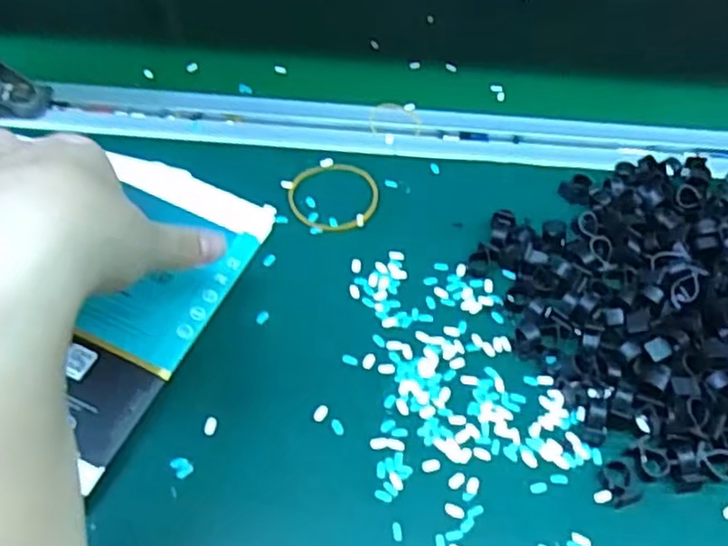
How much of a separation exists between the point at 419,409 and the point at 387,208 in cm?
12.0

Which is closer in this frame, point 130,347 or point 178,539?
point 178,539

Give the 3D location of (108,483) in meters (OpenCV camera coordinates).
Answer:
(-0.102, 0.084, 0.282)

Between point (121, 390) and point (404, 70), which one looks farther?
point (404, 70)

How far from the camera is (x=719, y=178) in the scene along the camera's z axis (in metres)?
0.393

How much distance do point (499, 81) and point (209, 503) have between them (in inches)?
12.27

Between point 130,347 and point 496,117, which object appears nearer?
point 130,347

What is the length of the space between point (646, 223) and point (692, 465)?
0.421 feet

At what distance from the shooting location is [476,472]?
297mm

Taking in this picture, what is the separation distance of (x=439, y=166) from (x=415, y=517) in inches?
7.88

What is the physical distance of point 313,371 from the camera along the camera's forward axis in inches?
12.73

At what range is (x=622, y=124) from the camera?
441 millimetres

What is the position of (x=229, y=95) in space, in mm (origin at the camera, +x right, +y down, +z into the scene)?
(-84, -111, 441)

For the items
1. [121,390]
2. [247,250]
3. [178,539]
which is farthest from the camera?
[247,250]

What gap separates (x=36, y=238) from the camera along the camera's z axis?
0.656 ft

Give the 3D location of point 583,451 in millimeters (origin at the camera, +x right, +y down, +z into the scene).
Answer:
(94, 76, 303)

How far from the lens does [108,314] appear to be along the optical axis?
1.041 feet

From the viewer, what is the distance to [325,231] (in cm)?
37.2

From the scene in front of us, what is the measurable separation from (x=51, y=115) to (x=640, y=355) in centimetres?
35.3

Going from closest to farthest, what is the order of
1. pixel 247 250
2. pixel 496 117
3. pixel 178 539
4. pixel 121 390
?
1. pixel 178 539
2. pixel 121 390
3. pixel 247 250
4. pixel 496 117

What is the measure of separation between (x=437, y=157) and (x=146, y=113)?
17.8 centimetres

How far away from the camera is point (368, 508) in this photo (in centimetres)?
28.7

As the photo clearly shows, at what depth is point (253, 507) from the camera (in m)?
0.288
